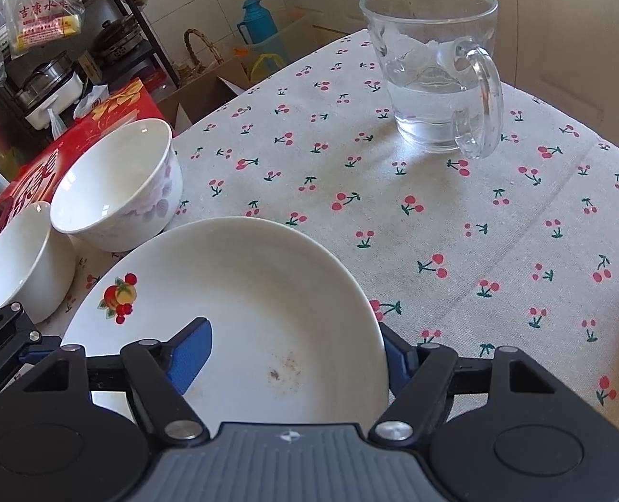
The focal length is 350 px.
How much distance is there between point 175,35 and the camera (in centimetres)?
129.6

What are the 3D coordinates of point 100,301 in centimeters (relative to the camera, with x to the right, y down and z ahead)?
(-11.1, 2.7, 16.5)

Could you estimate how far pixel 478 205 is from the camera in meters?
0.187

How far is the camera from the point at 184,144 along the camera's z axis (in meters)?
0.300

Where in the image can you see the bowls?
(120, 184)

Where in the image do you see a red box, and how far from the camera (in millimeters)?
(62, 155), 457 millimeters

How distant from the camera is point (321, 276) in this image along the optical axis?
14.9cm

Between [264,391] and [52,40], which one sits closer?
[264,391]

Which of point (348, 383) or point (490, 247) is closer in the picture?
point (348, 383)

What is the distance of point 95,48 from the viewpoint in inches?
39.66

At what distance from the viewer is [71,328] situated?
15.3cm

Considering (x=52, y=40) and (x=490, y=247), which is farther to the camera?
(x=52, y=40)

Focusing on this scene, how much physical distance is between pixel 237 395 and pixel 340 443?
101 millimetres

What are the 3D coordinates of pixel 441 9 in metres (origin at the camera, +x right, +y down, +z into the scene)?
(0.082, -0.145, 0.168)

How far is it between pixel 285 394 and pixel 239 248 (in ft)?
0.231

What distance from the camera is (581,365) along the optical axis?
126mm

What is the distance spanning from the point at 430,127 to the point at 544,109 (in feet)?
0.360

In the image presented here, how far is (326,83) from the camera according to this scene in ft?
0.963

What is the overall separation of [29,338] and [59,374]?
5.52 inches
